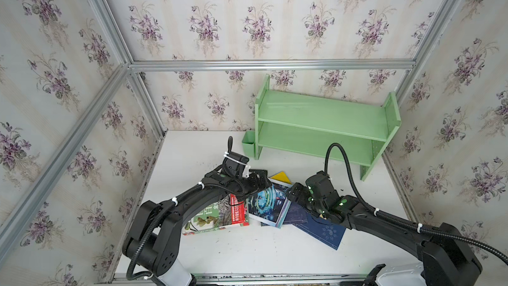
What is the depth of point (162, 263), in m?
0.447
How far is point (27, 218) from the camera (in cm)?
52.0
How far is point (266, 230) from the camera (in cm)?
88.1
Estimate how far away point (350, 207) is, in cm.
60.5
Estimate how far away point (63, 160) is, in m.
0.616
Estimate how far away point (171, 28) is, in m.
0.921
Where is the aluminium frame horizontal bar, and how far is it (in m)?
(225, 65), 1.011 m
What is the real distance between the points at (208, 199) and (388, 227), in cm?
42.7
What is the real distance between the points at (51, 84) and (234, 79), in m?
0.658
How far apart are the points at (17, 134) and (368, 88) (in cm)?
125.7
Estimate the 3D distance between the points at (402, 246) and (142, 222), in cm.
54.4
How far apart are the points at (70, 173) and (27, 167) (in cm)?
13.3
